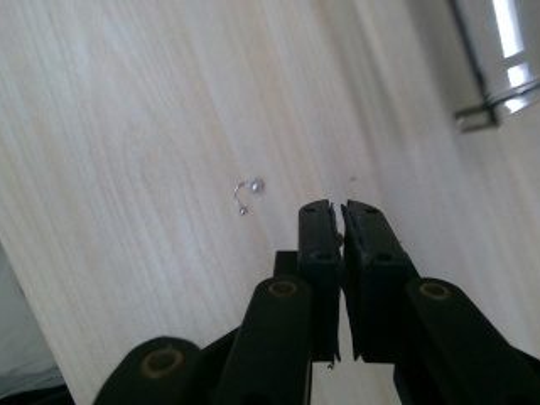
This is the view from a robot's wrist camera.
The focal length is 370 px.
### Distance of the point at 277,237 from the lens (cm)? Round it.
~16 cm.

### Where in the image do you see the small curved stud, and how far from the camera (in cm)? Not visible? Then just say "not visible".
257,184, 16 cm

